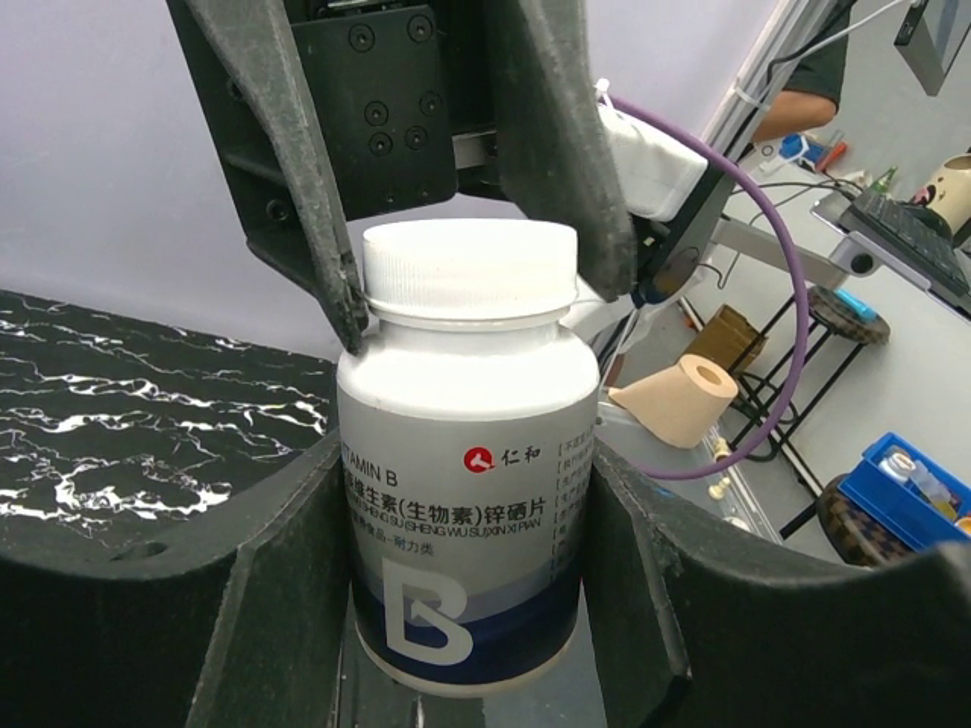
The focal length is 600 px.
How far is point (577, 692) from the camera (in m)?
0.523
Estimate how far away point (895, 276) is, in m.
2.295
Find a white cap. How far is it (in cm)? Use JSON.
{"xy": [472, 258], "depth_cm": 9.2}
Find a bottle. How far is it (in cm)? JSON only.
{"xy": [463, 502], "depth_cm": 9.9}
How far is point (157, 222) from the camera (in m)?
0.649
